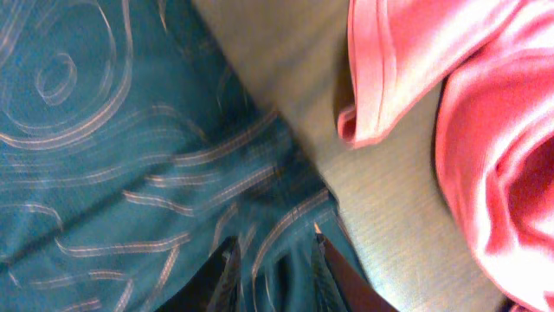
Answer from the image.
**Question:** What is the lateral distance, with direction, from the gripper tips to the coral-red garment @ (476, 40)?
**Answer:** Laterally, the coral-red garment lies away from the gripper tips by 0.097 m right.

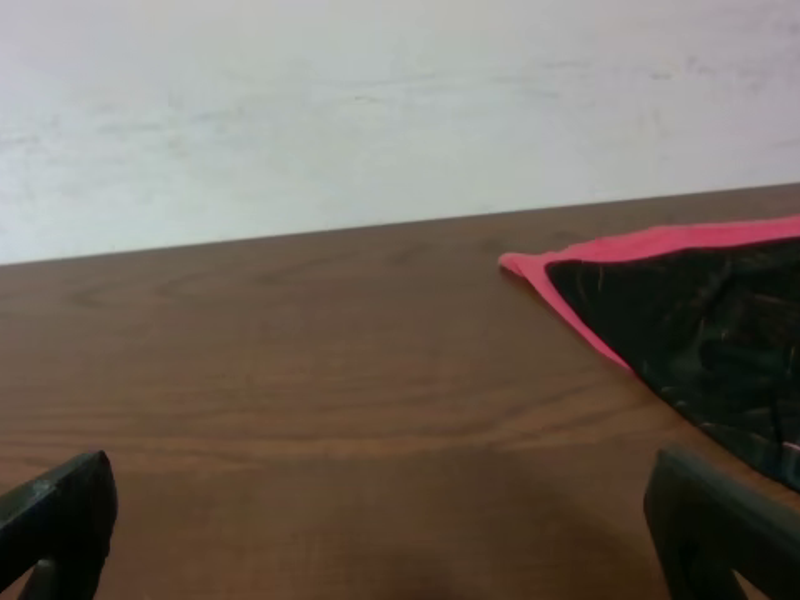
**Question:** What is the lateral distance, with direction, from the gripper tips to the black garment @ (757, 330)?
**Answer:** Laterally, the black garment lies away from the gripper tips by 0.263 m right.

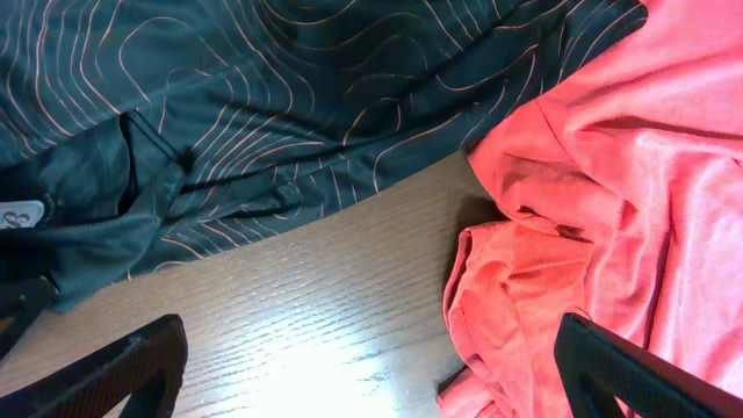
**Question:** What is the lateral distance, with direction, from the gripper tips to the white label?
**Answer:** Laterally, the white label lies away from the gripper tips by 0.235 m left.

